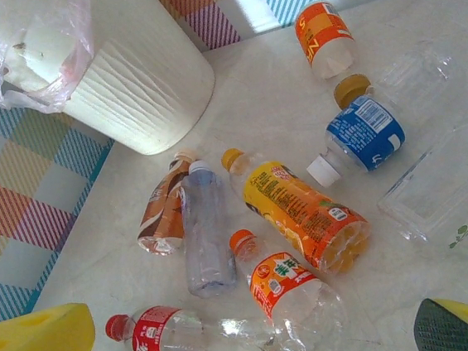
does the orange-yellow label at [306, 215] fall within 100 millimeters of gripper tips
(yes/no) -> No.
fingers to the red label at [151, 335] how far
Use mm. -> The fingertips are 283 millimeters from the red label at [151, 335].
State the up/down offset of the thin crinkled liner at [39, 45] from the gripper's pointing line in the gripper frame. Use mm. -> Jog 64 millimeters up.
Determine whether the thin crinkled liner at [39, 45] is positioned to the right of the gripper in the frame. (yes/no) -> No.
